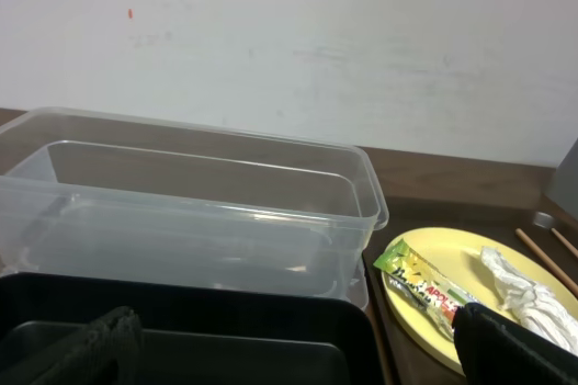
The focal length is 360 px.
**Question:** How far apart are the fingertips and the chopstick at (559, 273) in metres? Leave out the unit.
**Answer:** 0.413

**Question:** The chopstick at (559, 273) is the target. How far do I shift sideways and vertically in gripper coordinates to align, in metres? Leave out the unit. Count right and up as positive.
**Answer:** [0.288, -0.172]

